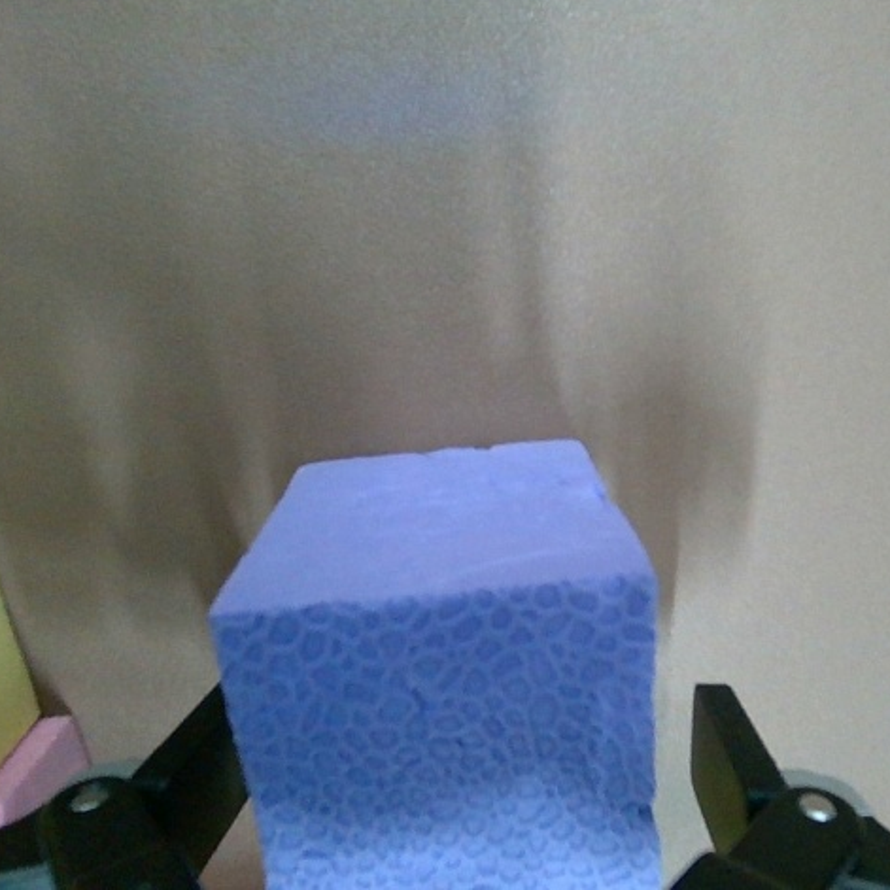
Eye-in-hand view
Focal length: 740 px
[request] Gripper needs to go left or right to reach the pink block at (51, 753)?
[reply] Left, no doubt.
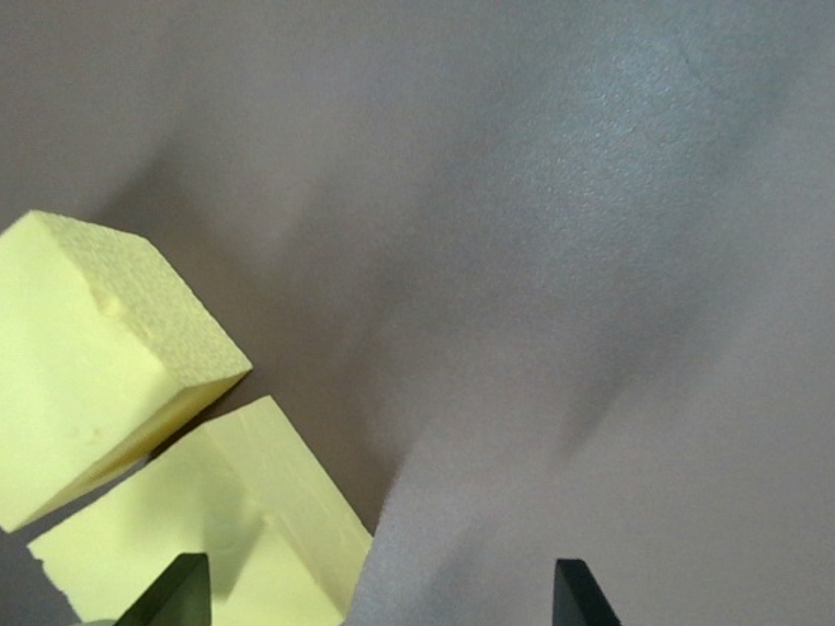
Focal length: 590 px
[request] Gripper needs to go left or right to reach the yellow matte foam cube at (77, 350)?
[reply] Left, no doubt.
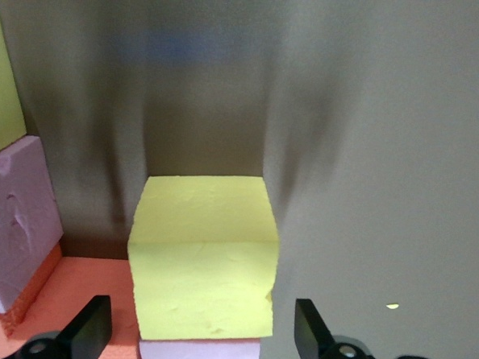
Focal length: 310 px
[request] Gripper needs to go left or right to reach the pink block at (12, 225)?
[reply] Left, no doubt.
